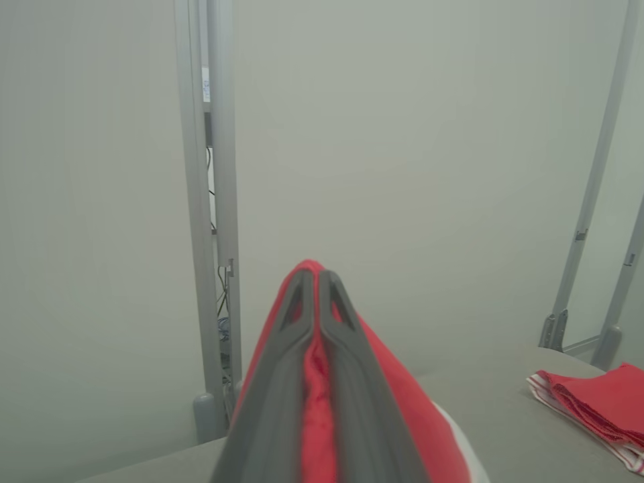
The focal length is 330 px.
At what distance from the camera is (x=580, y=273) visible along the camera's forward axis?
36.67 inches

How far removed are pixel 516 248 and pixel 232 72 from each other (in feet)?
2.662

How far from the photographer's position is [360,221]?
66.5cm

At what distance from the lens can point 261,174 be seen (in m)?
0.564

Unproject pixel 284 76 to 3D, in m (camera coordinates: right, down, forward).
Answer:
(-0.061, -0.268, 0.542)

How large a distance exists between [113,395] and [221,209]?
359 millimetres

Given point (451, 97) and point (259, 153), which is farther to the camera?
point (451, 97)

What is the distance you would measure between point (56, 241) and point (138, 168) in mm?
151

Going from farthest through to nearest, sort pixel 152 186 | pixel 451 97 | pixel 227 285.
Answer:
pixel 451 97 > pixel 227 285 > pixel 152 186

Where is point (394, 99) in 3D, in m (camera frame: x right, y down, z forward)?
(0.136, -0.269, 0.632)

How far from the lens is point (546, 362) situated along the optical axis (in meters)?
0.537

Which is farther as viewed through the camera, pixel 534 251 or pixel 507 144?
pixel 534 251

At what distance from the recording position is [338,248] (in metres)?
0.659

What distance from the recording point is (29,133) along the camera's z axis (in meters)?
0.406

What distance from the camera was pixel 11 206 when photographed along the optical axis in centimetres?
41.3

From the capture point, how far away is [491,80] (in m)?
0.713

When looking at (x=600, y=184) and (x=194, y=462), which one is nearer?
(x=194, y=462)

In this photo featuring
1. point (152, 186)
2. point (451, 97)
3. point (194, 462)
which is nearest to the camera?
point (194, 462)

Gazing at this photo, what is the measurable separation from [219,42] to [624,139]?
3.196 ft

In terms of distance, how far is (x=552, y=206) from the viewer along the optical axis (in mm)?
905

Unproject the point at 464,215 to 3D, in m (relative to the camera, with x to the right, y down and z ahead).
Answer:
(0.335, -0.063, 0.777)

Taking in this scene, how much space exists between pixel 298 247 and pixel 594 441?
50.3 centimetres

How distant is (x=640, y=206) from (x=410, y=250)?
61.1 cm
